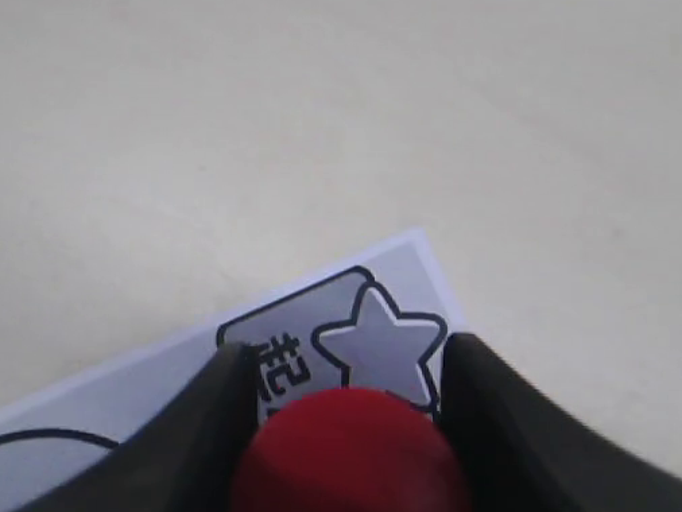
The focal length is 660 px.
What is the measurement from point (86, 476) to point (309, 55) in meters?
0.163

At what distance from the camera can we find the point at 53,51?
0.210 metres

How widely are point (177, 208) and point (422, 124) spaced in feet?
0.263

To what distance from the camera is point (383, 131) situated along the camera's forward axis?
20.6 centimetres

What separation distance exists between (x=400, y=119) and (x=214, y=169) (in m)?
0.060

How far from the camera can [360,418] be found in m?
0.101

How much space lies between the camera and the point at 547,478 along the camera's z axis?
7.1 cm

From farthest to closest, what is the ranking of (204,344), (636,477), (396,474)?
(204,344)
(396,474)
(636,477)

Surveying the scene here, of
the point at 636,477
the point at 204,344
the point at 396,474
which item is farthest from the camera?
the point at 204,344

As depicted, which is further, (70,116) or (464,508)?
(70,116)

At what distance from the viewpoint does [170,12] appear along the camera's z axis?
0.213 m

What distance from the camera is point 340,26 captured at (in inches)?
8.39

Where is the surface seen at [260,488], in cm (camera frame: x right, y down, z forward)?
(-1.2, 3.3, 9.6)

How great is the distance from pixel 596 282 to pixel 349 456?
127mm

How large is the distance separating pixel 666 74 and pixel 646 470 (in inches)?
6.82

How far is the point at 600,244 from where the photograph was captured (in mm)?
200

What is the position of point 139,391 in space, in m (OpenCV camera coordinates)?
(-0.058, 0.039, 0.191)

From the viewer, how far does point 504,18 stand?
0.703 feet

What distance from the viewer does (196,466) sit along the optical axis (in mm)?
77

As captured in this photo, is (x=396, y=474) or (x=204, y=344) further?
(x=204, y=344)

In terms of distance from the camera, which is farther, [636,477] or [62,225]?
[62,225]

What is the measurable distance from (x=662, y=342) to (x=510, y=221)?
2.14 inches

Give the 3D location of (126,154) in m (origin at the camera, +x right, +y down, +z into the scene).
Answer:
(-0.067, -0.032, 0.204)
